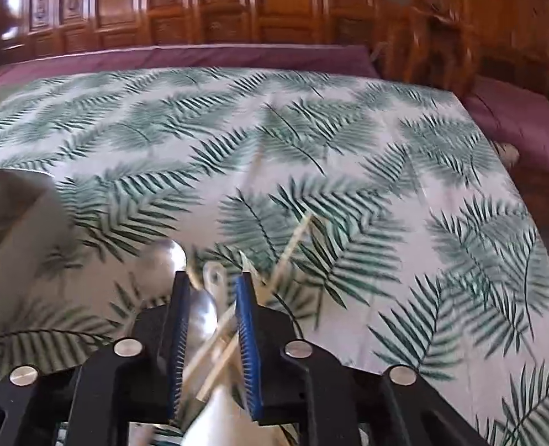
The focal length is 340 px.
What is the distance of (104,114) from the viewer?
1.552 ft

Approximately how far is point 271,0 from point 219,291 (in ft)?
3.78

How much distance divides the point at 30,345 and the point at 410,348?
0.949 feet

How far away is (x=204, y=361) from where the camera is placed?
21.4cm

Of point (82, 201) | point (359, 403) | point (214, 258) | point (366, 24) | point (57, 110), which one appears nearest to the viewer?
point (359, 403)

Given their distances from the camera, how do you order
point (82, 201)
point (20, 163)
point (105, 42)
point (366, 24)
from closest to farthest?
point (82, 201) → point (20, 163) → point (366, 24) → point (105, 42)

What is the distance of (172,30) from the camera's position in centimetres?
112.3

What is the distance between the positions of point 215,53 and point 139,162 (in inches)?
31.55

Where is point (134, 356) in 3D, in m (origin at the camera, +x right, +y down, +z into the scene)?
(-0.032, 0.032, 0.071)

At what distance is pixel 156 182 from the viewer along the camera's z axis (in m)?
0.35

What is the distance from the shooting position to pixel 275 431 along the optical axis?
0.599 ft

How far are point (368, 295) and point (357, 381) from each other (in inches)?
7.59

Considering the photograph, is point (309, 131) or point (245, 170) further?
point (309, 131)

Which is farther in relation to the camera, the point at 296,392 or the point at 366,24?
the point at 366,24

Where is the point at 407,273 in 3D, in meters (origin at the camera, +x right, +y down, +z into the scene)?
(0.116, 0.044, 0.277)

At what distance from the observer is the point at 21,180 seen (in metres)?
0.28

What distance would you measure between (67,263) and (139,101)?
1.111 feet

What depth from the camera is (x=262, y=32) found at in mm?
1098

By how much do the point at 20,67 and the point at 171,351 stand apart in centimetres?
172.6

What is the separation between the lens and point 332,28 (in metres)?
1.06

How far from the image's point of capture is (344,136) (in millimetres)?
432

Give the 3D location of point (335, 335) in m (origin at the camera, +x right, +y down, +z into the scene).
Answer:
(0.046, 0.081, 0.236)

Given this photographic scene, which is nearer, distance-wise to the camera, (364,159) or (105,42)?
(364,159)
